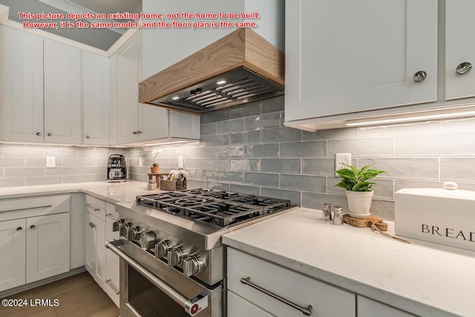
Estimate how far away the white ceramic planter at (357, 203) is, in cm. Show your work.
Edge pixels: (345, 193), (373, 193)
Physical size ≈ 12.4 cm
Size in pixels = 373 - 345 = 28 px
Focal length ≈ 220 px
Depth = focal length · physical size / size in pixels = 220 · 12.4 / 28 = 97.4 cm
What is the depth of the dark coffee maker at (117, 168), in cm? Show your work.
Edge pixels: (117, 154), (117, 181)
Physical size ≈ 33.7 cm
Size in pixels = 181 - 154 = 27 px
Depth = focal length · physical size / size in pixels = 220 · 33.7 / 27 = 274.6 cm
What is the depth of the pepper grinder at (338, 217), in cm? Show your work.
Edge pixels: (338, 206), (337, 225)
Physical size ≈ 8.5 cm
Size in pixels = √((338 - 337)² + (225 - 206)²) = 19 px
Depth = focal length · physical size / size in pixels = 220 · 8.5 / 19 = 98.4 cm
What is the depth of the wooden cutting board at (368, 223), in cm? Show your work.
Edge pixels: (343, 217), (387, 224)
Physical size ≈ 19.2 cm
Size in pixels = √((387 - 343)² + (224 - 217)²) = 45 px
Depth = focal length · physical size / size in pixels = 220 · 19.2 / 45 = 93.9 cm
